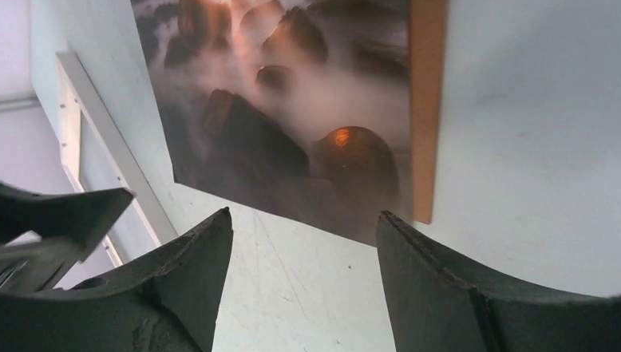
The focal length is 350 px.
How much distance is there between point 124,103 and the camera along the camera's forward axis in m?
0.45

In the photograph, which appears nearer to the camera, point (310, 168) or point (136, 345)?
point (136, 345)

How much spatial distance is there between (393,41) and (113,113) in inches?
17.77

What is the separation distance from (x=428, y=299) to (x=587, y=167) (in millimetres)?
102

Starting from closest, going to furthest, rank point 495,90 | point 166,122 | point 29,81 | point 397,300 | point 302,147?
point 397,300
point 495,90
point 302,147
point 166,122
point 29,81

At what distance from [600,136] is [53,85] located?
2.753 feet

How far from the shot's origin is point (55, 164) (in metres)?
0.86

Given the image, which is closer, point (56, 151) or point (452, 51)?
point (452, 51)

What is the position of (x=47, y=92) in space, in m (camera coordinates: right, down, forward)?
(-0.565, -0.180, 0.724)

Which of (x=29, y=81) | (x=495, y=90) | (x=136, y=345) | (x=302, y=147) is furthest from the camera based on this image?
(x=29, y=81)

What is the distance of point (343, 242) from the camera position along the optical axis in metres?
0.25

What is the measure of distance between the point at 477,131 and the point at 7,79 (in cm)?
98.0

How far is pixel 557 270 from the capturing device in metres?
0.16

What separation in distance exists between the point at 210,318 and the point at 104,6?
16.63 inches

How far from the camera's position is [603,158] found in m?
0.13

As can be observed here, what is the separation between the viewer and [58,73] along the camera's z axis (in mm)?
527

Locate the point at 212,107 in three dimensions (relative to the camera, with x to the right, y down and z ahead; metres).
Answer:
(-0.087, -0.061, 0.305)

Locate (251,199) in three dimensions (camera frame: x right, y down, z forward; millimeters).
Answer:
(-53, 21, 312)

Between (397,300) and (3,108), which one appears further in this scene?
(3,108)

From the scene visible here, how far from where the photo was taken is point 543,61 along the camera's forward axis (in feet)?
0.45

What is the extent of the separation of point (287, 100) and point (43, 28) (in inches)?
23.69

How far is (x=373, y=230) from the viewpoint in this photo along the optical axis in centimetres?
22.5

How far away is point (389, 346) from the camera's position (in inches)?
9.93
